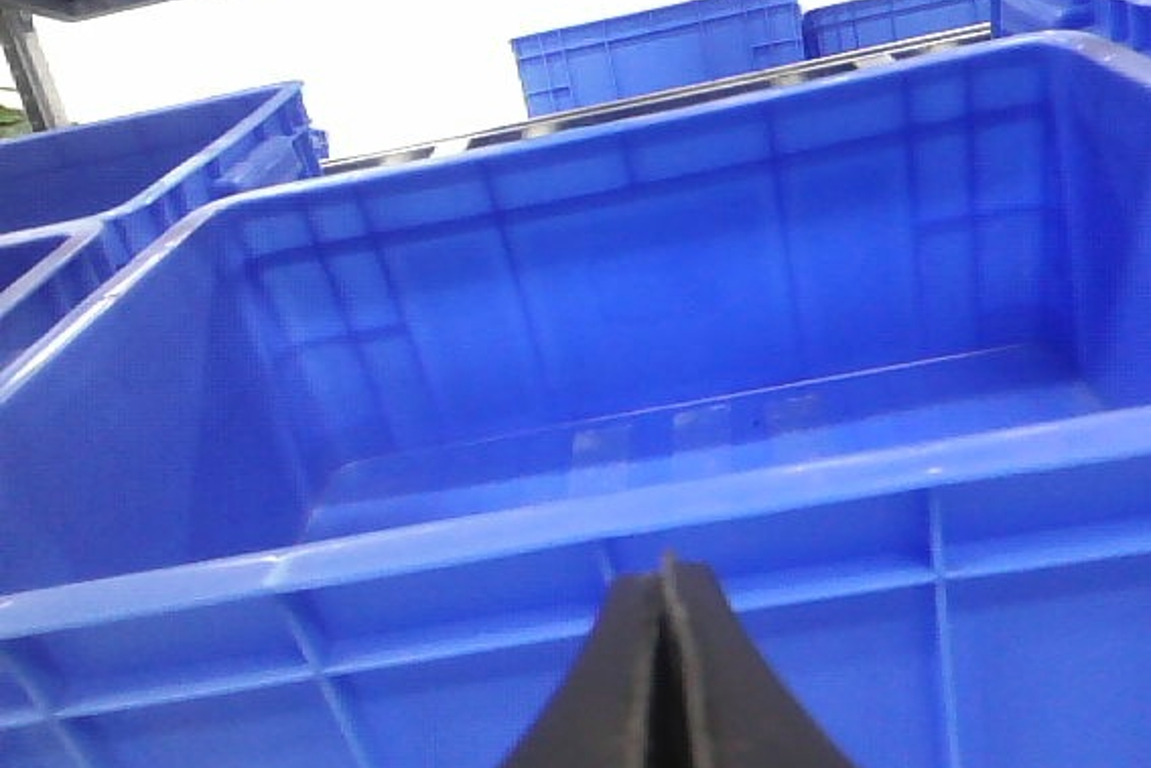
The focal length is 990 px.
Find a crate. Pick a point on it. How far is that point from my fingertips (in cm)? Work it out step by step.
Where the fingertips would meet: at (663, 643), depth ≈ 11.7 cm
Crate: at (746, 29), depth ≈ 133.1 cm
Ahead = object depth - fingertip depth = 133.1 - 11.7 = 121.4 cm
Right of the fingertips ≈ 11.8 cm
Down from the fingertips ≈ -49.0 cm
Straight-line distance = sqrt(ahead^2 + right^2 + down^2) = sqrt(121.4^2 + 11.8^2 + (-49.0)^2) = 131.4 cm
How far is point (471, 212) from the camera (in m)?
0.480
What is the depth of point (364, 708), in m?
0.228
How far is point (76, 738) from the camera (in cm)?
22.9
